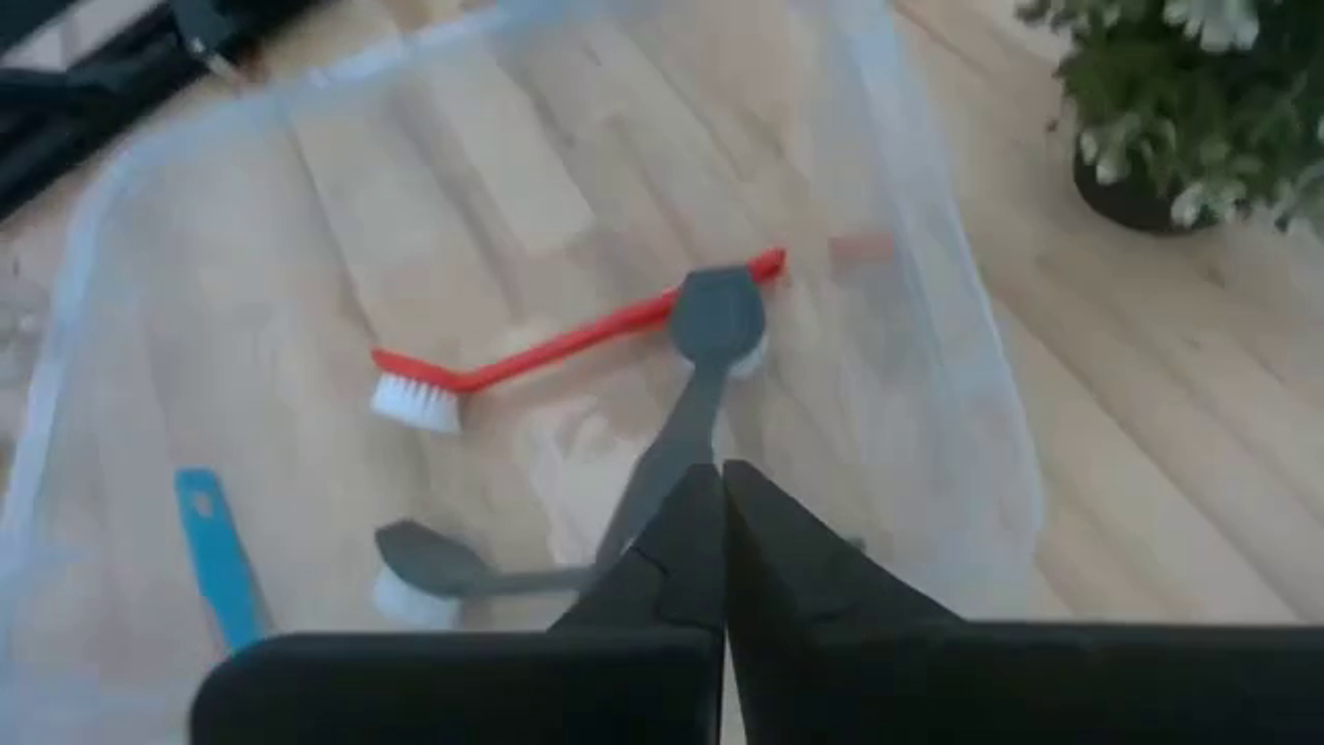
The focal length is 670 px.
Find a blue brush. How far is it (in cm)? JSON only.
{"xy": [228, 586], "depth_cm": 32.5}
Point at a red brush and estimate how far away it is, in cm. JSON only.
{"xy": [420, 390], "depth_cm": 29.9}
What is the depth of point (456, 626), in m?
0.292
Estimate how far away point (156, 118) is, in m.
0.481
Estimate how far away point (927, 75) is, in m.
0.319
